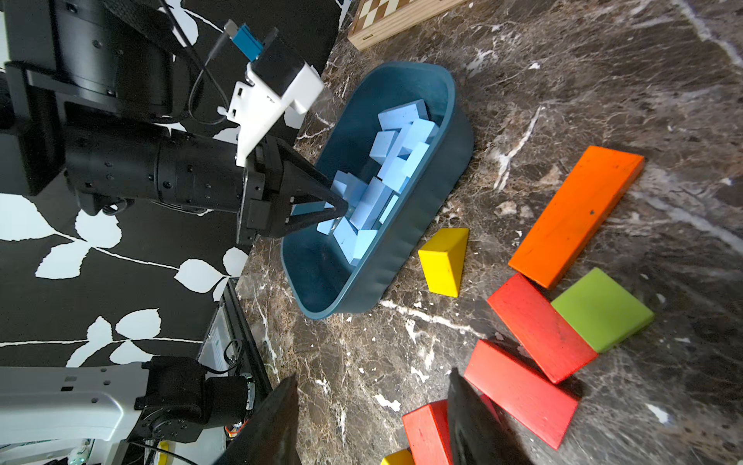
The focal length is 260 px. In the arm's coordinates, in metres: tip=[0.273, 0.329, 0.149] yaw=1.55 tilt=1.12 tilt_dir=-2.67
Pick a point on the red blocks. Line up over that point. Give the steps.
Red blocks: pixel (523, 390)
Where the gripper would land: (494, 383)
Gap right in the image ≈ 0.016 m
Gap up in the image ≈ -0.004 m
Image right, in the arm's axes = (cos(yaw), sin(yaw)) = (cos(1.55), sin(1.55)) = (0.021, 1.000)
Image up, in the arm's axes = (-sin(yaw), cos(yaw)) = (-1.000, 0.021)
Move = gap right × image right + gap up × image up = 0.016 × (0.021, 1.000) + (-0.004) × (-1.000, 0.021) = (0.004, 0.016) m
Goal = tip + move = (0.273, 0.329) + (0.004, 0.016) = (0.277, 0.345) m
Distance to move = √(0.004² + 0.016²) = 0.016 m
Already lined up (within 0.02 m)? 0.016 < 0.02, so yes
